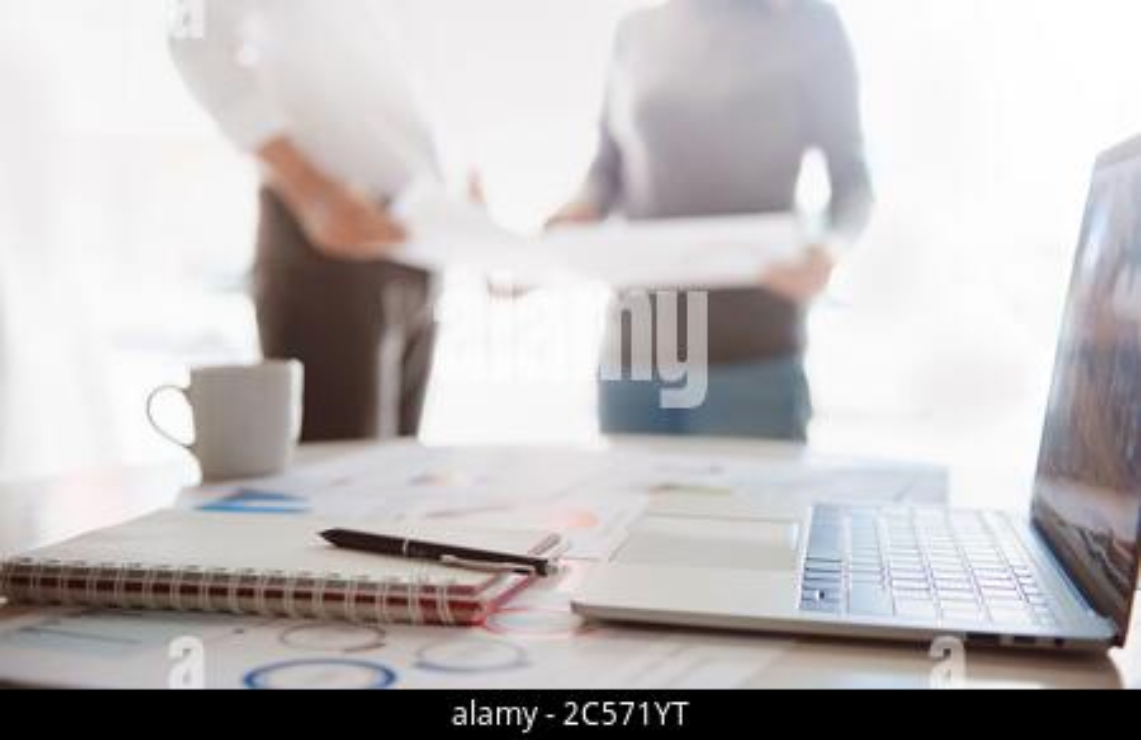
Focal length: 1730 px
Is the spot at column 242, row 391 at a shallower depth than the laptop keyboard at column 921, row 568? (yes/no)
no
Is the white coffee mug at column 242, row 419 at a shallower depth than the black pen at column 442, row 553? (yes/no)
no
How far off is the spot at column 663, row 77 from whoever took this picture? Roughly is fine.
172 cm
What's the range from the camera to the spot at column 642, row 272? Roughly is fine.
172 cm
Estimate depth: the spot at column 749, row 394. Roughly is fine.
165 cm
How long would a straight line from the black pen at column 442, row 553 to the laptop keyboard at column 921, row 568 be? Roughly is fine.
25 cm
